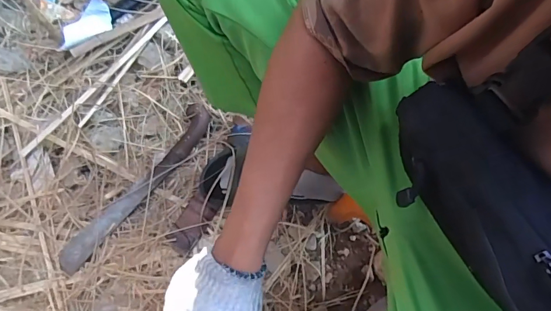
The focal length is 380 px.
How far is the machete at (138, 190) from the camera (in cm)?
74.5
